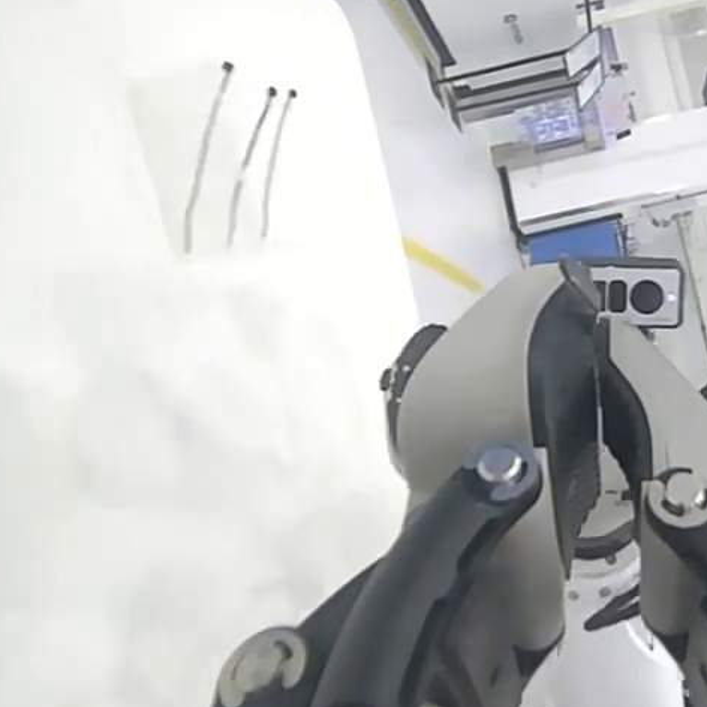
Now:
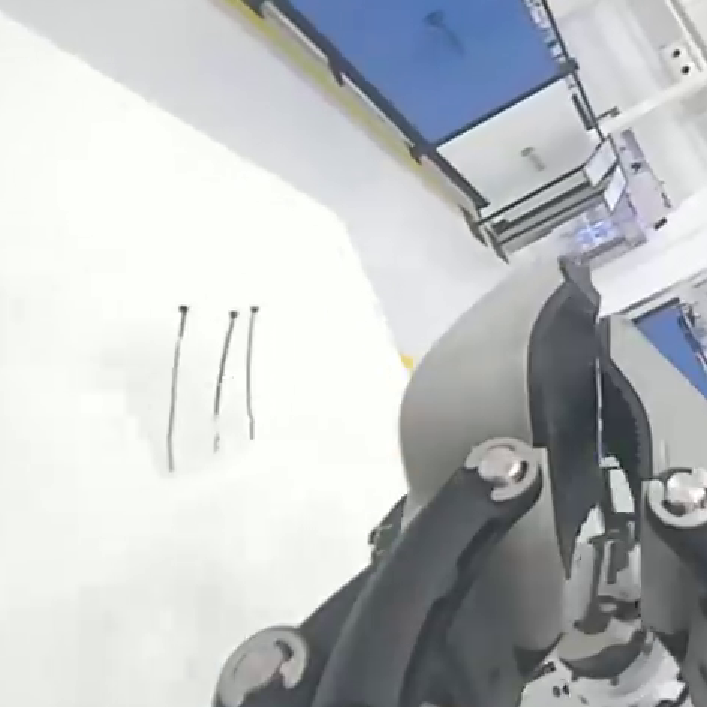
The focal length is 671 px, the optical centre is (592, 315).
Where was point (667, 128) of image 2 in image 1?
[647, 37]
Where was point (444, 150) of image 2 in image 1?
out of view
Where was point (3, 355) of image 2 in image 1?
[25, 62]
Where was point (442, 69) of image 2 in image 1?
out of view
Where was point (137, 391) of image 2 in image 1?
[155, 152]
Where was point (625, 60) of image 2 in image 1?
out of view
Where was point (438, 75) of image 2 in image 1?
out of view
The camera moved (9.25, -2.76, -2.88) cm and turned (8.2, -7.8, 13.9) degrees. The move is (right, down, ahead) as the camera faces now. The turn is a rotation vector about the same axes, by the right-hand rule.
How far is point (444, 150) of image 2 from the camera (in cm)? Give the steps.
Match in image 1: out of view, so can't triangulate
Depth ≈ 375.5 cm
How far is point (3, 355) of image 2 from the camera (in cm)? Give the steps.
Match in image 1: (25, 62)
Lens distortion: small
With the camera's turn undone = (25, 62) rotated by (-8.2, 7.8, -13.9) degrees = (151, 299)
Parallax in x = 151 - 3 = 148 px
Pixels from centre = 151 - 592 = -441 px
Depth = (focal length × move right - pixels from centre × move ahead) / parallax = (671 × 9.25 - (-441) × (-2.88)) / 148 = (6206.75 - 1270.08) / 148 = 4936.67 / 148 = 33.4 cm
